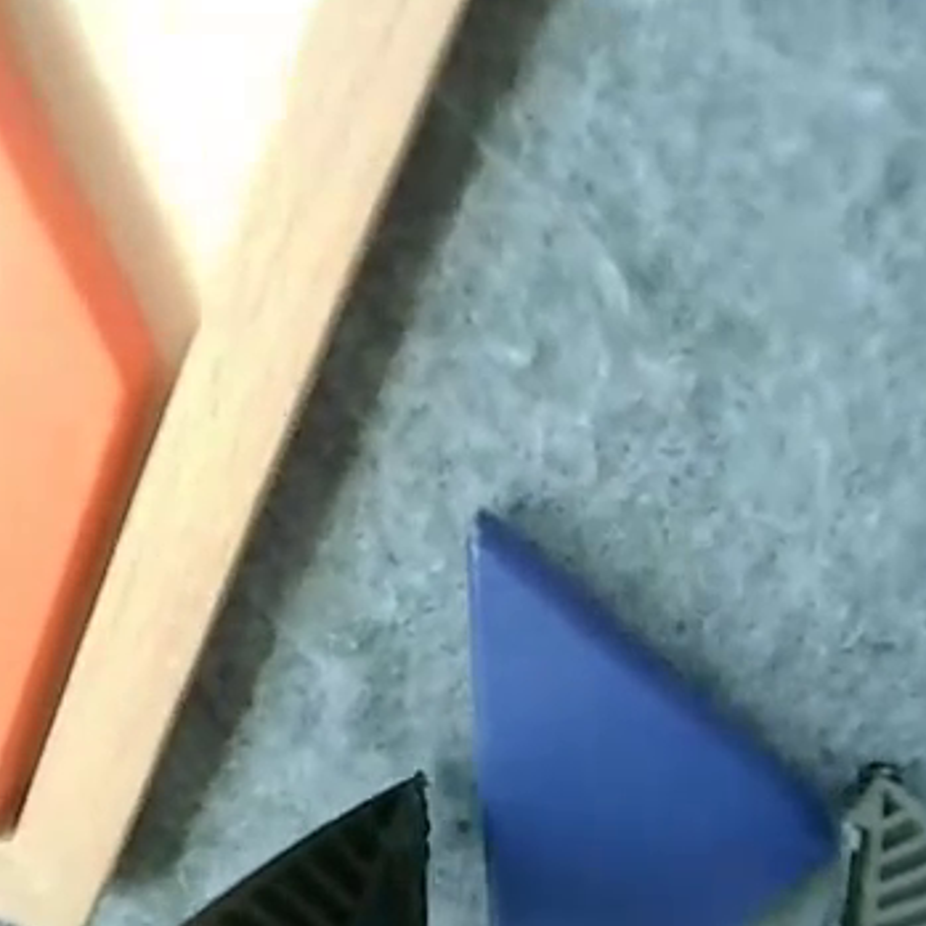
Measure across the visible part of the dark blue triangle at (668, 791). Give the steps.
Physical span: about 3.3 cm
Edges: (481, 806), (809, 781)
Span in the image = sqrt((809 - 481)^2 + (806 - 781)^2) = 329 px
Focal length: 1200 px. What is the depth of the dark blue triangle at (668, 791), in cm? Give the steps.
Distance from the camera = focal length * physical span / span in the image = 1200 * 3.3 / 329 = 12.0 cm
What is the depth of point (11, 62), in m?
0.10
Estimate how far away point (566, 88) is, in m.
0.10
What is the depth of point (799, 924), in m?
0.13
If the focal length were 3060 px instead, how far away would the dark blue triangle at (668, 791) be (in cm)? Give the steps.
Distance from the camera = focal length * physical span / span in the image = 3060 * 3.3 / 329 = 30.7 cm
